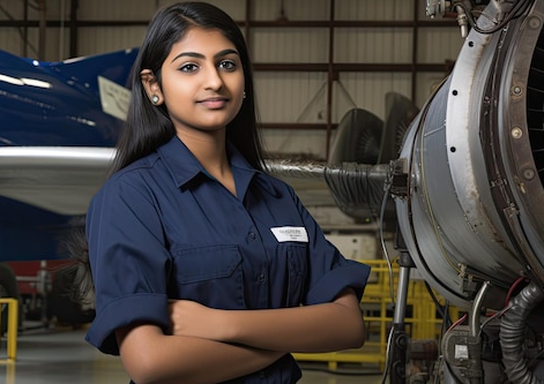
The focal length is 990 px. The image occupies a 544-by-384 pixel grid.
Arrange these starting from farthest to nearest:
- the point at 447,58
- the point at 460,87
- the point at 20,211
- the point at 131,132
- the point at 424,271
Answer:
1. the point at 447,58
2. the point at 20,211
3. the point at 424,271
4. the point at 460,87
5. the point at 131,132

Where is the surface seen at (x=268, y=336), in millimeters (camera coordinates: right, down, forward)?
(-6, 260, 1784)

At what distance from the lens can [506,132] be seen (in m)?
2.53

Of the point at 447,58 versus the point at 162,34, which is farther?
the point at 447,58

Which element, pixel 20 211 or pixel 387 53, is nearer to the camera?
pixel 20 211

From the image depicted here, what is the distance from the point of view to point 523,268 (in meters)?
2.78

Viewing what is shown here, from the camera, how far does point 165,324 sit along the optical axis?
67.2 inches

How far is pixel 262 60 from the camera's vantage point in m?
22.1

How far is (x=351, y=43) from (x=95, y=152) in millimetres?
12850

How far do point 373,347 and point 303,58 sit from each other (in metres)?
10.3

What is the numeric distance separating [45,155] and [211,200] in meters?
8.10

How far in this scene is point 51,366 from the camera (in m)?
10.2

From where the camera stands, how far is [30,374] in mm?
9408

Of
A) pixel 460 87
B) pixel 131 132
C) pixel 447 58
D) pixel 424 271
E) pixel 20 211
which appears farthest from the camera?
pixel 447 58

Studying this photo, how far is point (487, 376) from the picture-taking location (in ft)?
10.5

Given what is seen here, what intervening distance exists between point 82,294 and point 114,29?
20340 millimetres

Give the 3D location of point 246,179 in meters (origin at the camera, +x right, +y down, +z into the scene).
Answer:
(-0.05, -0.03, 1.99)

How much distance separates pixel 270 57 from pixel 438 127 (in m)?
18.8

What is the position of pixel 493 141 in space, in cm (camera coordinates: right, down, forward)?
(58, -13, 261)

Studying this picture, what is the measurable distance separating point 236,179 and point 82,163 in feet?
26.3

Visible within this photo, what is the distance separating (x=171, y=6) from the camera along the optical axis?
6.65 ft

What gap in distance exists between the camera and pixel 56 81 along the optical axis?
42.2 feet

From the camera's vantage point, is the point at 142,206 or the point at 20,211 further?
the point at 20,211
